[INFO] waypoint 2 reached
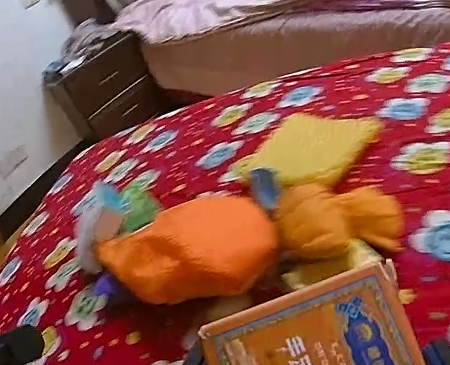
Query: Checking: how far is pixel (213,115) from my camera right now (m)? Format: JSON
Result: {"answer_m": 0.449}
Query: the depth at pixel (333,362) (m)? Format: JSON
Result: {"answer_m": 0.086}
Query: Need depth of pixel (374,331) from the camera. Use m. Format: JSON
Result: {"answer_m": 0.086}
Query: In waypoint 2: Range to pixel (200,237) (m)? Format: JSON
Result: {"answer_m": 0.214}
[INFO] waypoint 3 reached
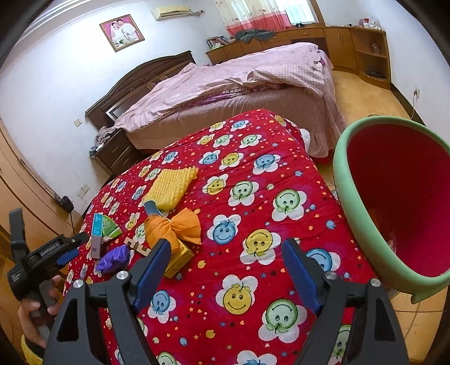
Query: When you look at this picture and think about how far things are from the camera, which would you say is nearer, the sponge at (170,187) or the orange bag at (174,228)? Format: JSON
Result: {"answer": "orange bag"}
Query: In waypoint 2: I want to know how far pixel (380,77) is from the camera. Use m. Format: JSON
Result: {"answer_m": 0.367}
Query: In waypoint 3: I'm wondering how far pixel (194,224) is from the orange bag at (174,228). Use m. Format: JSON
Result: {"answer_m": 0.022}
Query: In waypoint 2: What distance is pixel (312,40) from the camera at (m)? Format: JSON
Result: {"answer_m": 1.081}
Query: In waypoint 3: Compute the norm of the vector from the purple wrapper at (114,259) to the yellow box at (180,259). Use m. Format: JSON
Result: {"answer_m": 0.117}
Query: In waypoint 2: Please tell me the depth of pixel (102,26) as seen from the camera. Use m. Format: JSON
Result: {"answer_m": 1.967}
